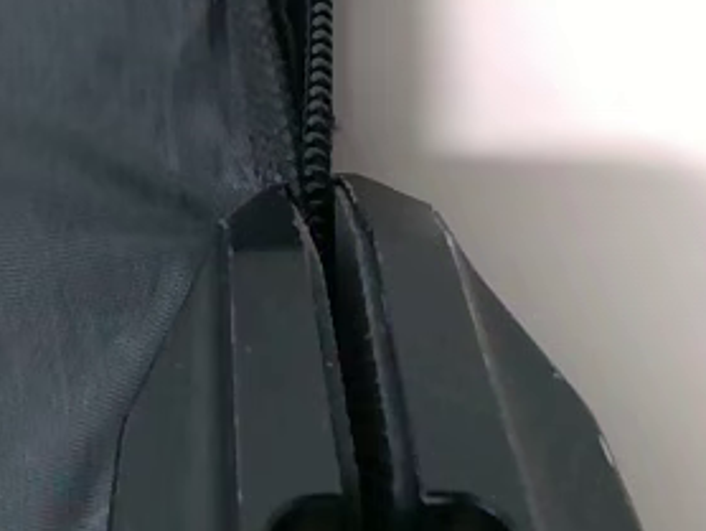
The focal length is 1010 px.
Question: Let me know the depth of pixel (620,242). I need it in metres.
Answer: about 0.104 m

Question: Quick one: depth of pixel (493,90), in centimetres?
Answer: about 11.2 cm

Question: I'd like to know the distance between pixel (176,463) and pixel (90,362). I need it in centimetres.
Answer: about 4.5 cm

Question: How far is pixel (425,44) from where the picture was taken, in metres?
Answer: about 0.115 m

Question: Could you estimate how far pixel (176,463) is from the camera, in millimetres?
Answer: about 63 mm

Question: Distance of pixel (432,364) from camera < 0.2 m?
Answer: yes

